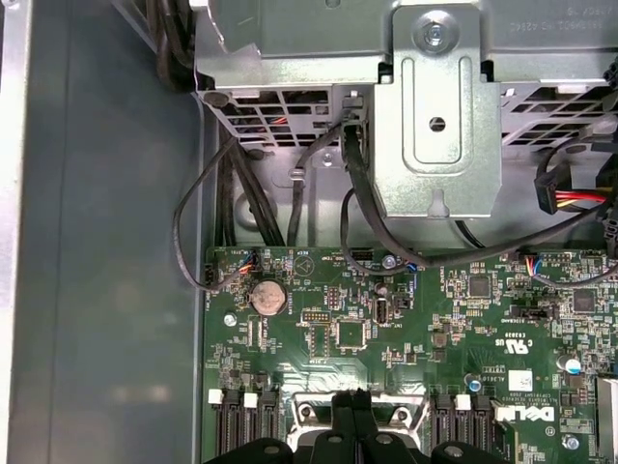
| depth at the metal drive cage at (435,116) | 15 centimeters. |
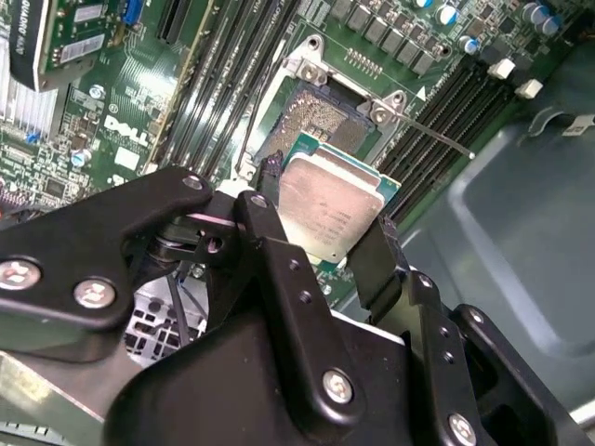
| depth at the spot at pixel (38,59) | 13 centimeters. |
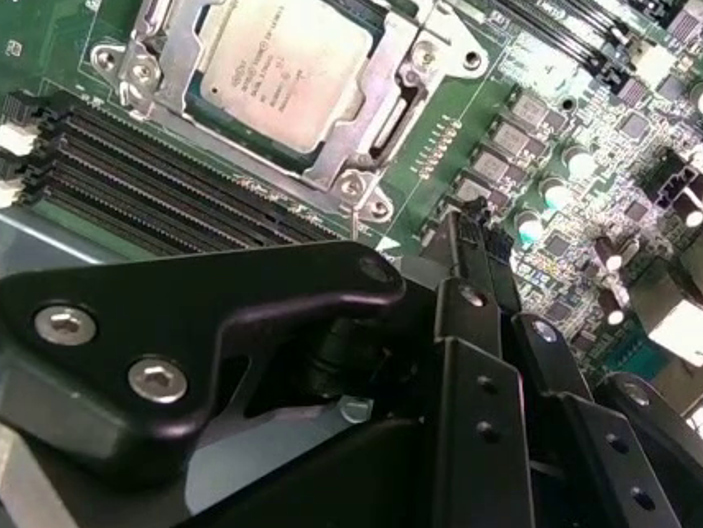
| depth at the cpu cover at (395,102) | 20 centimeters. |
